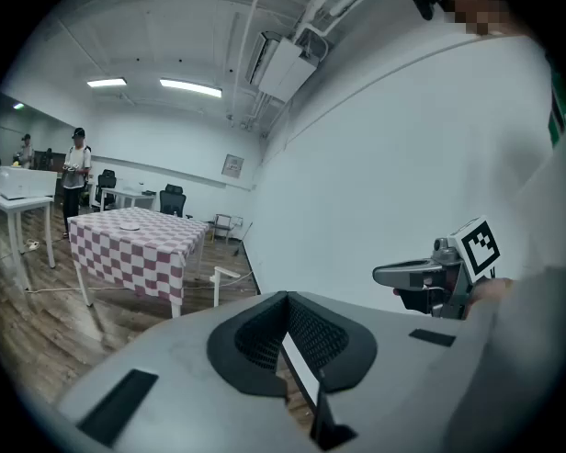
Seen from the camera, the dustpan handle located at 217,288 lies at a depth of 58 centimeters.
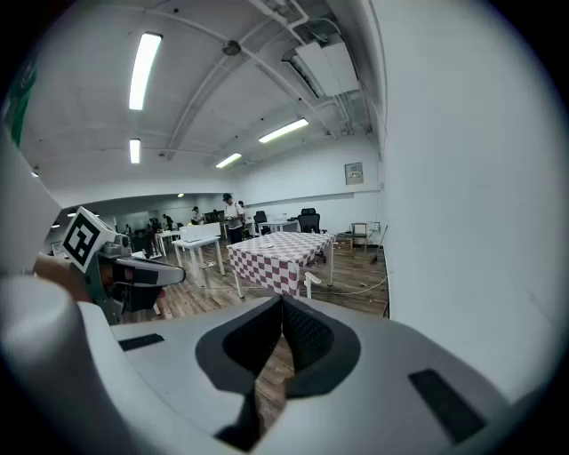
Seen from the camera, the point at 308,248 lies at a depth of 125 centimeters.
